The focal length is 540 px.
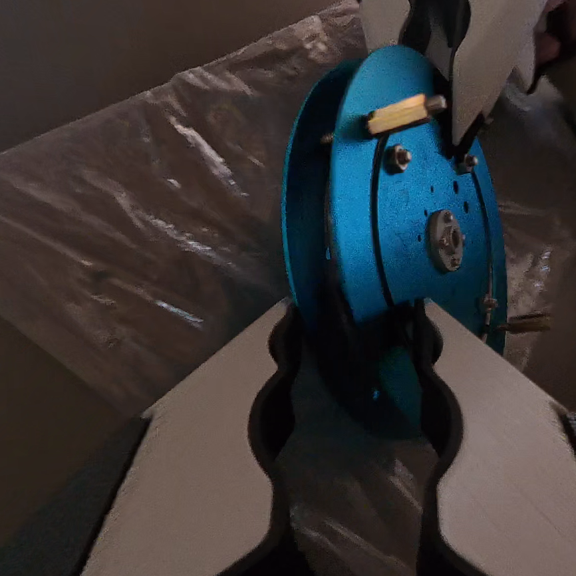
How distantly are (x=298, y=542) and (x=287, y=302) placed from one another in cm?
7.1

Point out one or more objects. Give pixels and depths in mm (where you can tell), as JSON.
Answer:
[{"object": "clear plastic bag", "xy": [114, 213]}, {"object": "blue two-disc wheel assembly", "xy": [418, 213], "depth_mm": 161}]

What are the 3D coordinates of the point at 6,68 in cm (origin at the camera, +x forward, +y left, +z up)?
(17.8, 7.9, 6.2)

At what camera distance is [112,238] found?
167 millimetres

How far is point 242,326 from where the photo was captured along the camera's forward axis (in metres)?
0.172

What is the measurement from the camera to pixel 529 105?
326 mm

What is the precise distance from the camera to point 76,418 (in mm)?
140

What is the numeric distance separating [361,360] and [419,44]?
127 millimetres

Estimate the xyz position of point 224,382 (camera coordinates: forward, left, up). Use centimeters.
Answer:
(10.2, 1.1, -1.8)

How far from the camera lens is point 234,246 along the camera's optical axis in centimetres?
18.4

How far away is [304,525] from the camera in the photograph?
0.150 metres

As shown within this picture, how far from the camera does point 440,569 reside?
0.065 meters

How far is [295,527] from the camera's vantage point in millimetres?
149

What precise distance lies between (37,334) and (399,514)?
11.7 centimetres
